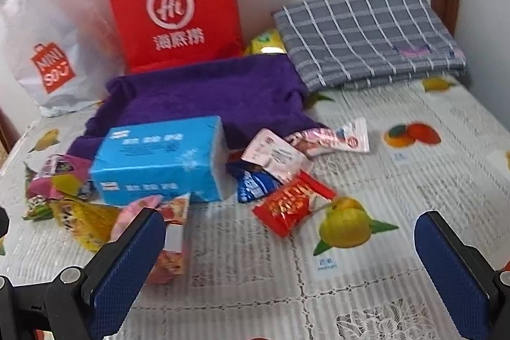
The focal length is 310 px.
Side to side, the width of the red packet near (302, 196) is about 4.0 cm.
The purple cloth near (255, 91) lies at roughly 50.2 cm from the camera.
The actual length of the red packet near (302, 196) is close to 7.0 cm.
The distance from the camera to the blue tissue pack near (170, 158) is 29.9 cm.
